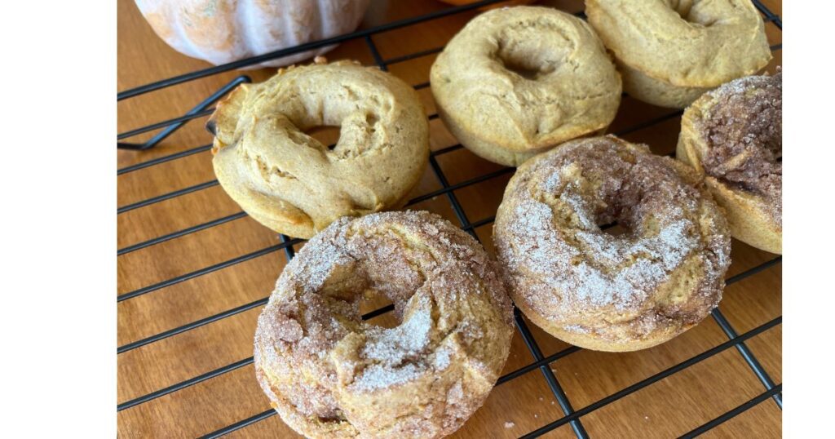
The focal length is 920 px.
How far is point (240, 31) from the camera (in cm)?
38.0
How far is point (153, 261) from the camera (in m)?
0.356
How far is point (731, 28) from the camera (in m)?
0.348
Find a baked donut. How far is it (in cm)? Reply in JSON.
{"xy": [373, 357], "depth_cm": 27.0}
